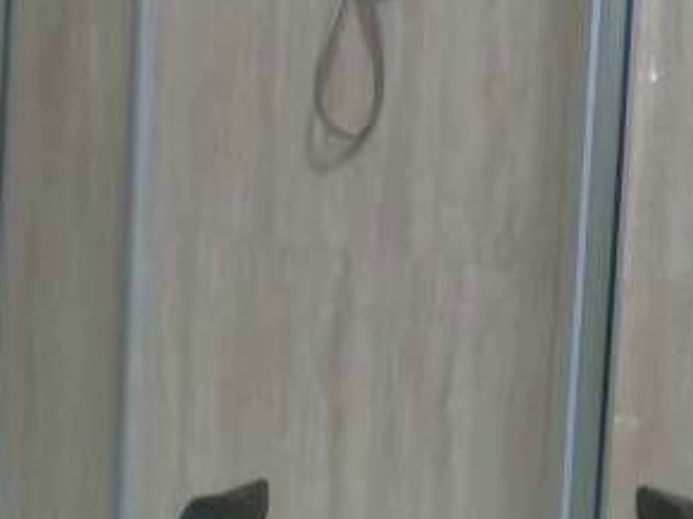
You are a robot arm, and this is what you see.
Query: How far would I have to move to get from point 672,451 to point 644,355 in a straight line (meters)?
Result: about 0.124 meters
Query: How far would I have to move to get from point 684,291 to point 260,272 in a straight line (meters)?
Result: about 0.726 meters
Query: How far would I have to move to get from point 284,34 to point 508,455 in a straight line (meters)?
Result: about 0.680 meters
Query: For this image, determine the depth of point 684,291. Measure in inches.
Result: about 48.5 inches
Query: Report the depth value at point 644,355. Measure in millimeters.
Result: about 1246 millimeters
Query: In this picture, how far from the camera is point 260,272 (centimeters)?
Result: about 141.1 centimeters
